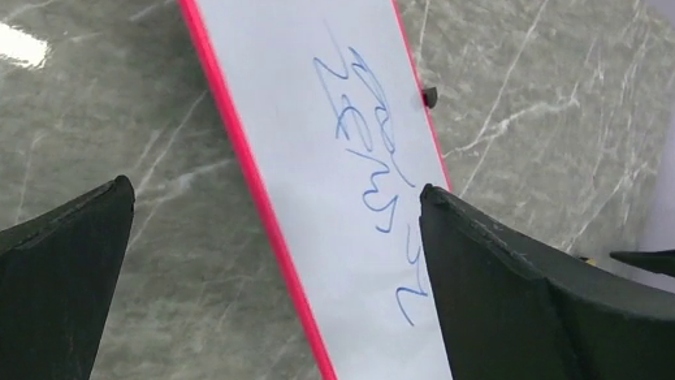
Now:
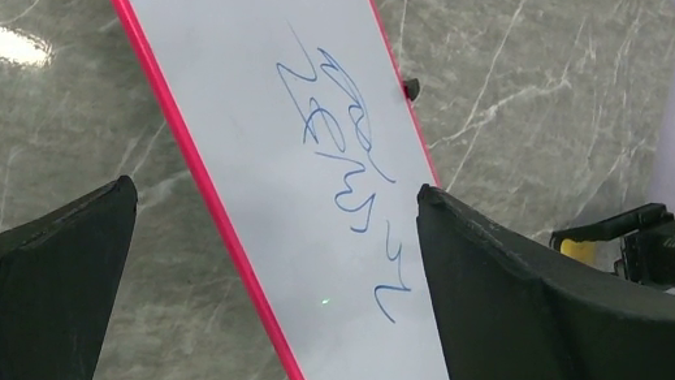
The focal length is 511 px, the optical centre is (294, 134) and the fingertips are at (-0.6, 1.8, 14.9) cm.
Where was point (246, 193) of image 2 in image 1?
[287, 182]
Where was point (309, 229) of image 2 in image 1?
[341, 224]
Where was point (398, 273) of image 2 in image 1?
[417, 277]
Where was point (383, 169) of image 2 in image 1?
[404, 173]
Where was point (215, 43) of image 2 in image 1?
[262, 31]
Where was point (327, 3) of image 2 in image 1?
[357, 4]
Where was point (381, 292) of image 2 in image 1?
[402, 294]
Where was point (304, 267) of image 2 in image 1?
[337, 261]
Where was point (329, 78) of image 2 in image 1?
[359, 78]
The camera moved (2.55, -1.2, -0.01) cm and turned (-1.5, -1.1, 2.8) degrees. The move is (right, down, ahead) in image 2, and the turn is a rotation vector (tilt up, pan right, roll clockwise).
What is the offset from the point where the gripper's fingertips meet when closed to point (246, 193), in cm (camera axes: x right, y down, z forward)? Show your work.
Same point in image 1: (287, 182)
Lens distortion: small
With the camera's turn undone = (287, 182) rotated by (1.5, 1.1, -2.8) degrees = (299, 169)
Disparity in x = 299 - 246 = 53 px
Pixels from centre = 299 - 294 = 5 px
Depth = (focal length · move right - pixels from centre · move ahead) / disparity = (511 · 2.55 - 5 · (-0.01)) / 53 = (1303.05 - (-0.05)) / 53 = 1303.1 / 53 = 24.6 cm
Right of the camera = (x - centre x) · depth / focal length = (246 - 294) · 24.6 / 511 = -2.3 cm
Down from the camera = (y - centre y) · depth / focal length = (193 - 134) · 24.6 / 511 = 2.8 cm
From the fingertips = (right, down, depth) - fingertips = (-2.3, 2.8, 24.6) - (-0.6, 1.8, 14.9) = (-1.7, 1.0, 9.7) cm
Between the fingers? no
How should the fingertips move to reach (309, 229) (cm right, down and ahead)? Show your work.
Same point in image 1: (341, 224)
Lens distortion: small
With the camera's turn undone = (341, 224) rotated by (1.5, 1.1, -2.8) degrees = (355, 208)
Disparity in x = 355 - 309 = 46 px
Pixels from centre = 355 - 294 = 61 px
Depth = (focal length · move right - pixels from centre · move ahead) / disparity = (511 · 2.55 - 61 · (-0.01)) / 46 = (1303.05 - (-0.61)) / 46 = 1303.66 / 46 = 28.3 cm
Right of the camera = (x - centre x) · depth / focal length = (309 - 294) · 28.3 / 511 = 0.8 cm
Down from the camera = (y - centre y) · depth / focal length = (229 - 134) · 28.3 / 511 = 5.3 cm
From the fingertips = (right, down, depth) - fingertips = (0.8, 5.3, 28.3) - (-0.6, 1.8, 14.9) = (1.4, 3.5, 13.4) cm
Between the fingers? no
